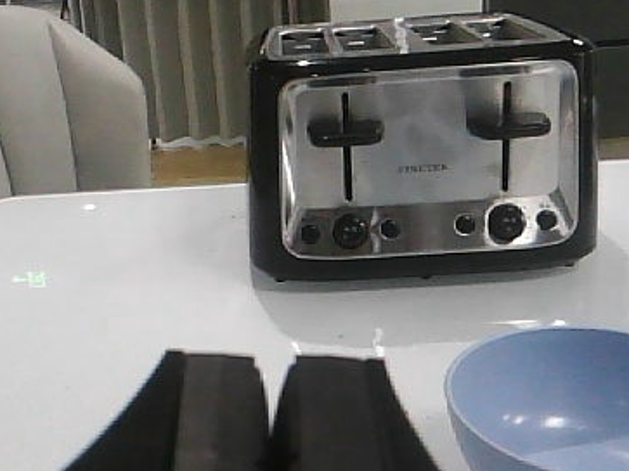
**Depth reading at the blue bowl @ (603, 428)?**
17.4 inches

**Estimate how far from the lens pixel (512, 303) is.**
23.9 inches

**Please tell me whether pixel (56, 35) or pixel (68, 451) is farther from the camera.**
Pixel (56, 35)

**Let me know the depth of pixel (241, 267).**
27.4 inches

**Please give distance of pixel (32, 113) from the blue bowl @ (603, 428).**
53.6 inches

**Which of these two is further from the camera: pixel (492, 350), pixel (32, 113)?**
Pixel (32, 113)

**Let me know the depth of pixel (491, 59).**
23.6 inches

